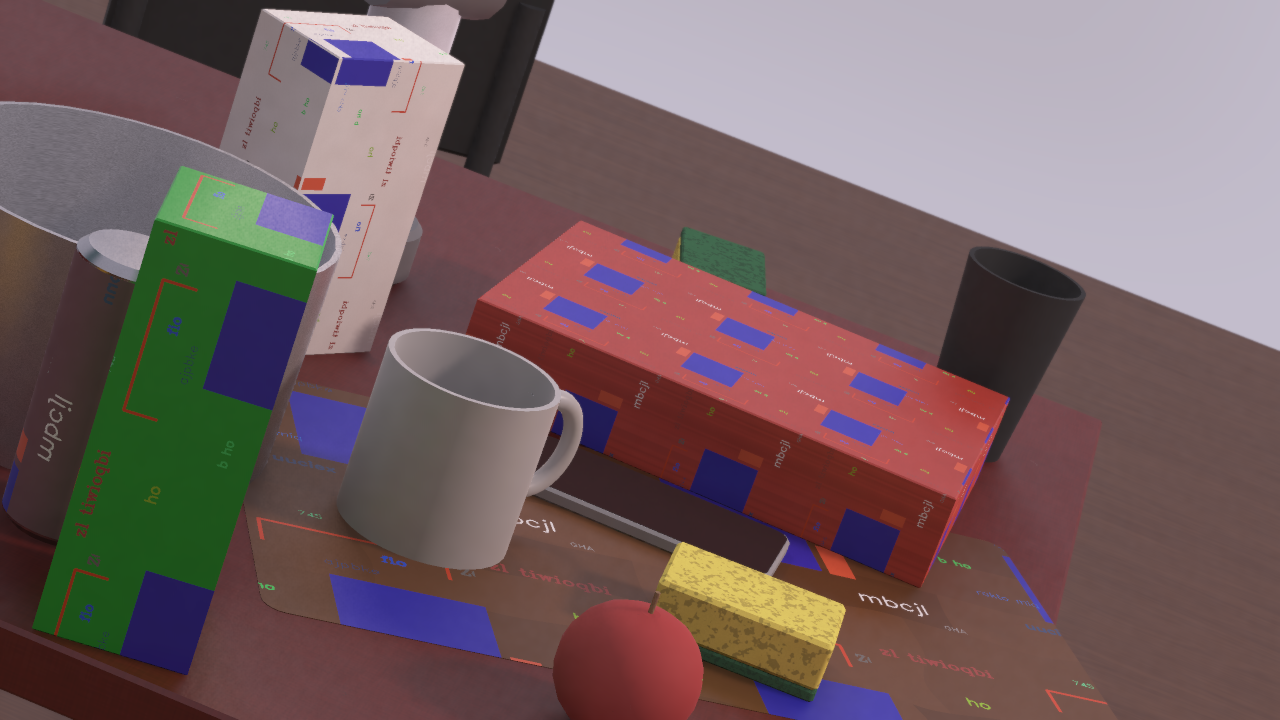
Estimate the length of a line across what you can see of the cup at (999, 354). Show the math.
Real size ≈ 6.4 cm
Edge pixels: (948, 327), (1042, 377)
Apparent size = √((1042 − 948)² + (377 − 327)²) = 106 px
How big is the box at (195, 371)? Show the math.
Real size ≈ 20.0 cm
Edge pixels: (108, 651), (253, 189)
Apparent size = √((253 − 108)² + (651 − 189)²) = 484 px
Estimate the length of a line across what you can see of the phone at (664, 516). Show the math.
Real size ≈ 12.1 cm
Edge pixels: (562, 474), (778, 564)
Apparent size = √((778 − 562)² + (564 − 474)²) = 234 px
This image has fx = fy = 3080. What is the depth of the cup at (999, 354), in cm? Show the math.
Distance from the camera = focal length × real size / apparent size = 3080 × 6.4 / 106 = 186.0 cm
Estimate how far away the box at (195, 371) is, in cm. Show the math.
Distance from the camera = focal length × real size / apparent size = 3080 × 20.0 / 484 = 127.3 cm
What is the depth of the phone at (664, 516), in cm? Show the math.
Distance from the camera = focal length × real size / apparent size = 3080 × 12.1 / 234 = 159.3 cm
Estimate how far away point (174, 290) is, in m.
1.219
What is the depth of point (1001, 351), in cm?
182.7
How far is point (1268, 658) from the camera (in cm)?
447.0
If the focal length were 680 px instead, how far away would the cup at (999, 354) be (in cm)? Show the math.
Distance from the camera = focal length × real size / apparent size = 680 × 6.4 / 106 = 41.1 cm
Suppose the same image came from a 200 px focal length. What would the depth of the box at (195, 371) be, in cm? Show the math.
Distance from the camera = focal length × real size / apparent size = 200 × 20.0 / 484 = 8.3 cm
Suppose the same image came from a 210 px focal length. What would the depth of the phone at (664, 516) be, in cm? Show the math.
Distance from the camera = focal length × real size / apparent size = 210 × 12.1 / 234 = 10.9 cm
